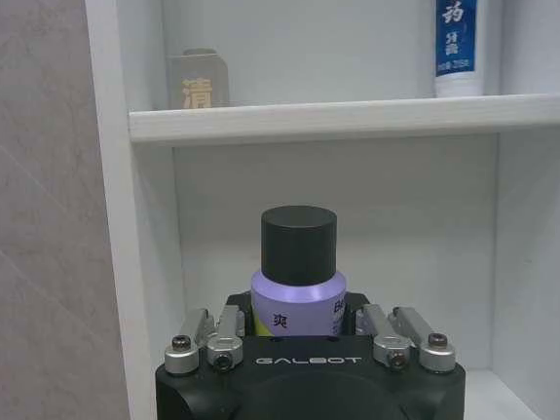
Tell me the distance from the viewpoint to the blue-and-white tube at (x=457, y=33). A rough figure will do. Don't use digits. two hundred seventy-nine millimetres
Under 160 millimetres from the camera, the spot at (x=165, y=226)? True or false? false
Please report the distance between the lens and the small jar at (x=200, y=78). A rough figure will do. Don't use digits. two hundred sixty-three millimetres
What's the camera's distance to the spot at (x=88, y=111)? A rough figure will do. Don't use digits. three hundred seventeen millimetres
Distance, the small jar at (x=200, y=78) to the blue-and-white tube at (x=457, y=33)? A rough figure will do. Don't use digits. one hundred eighty-eight millimetres
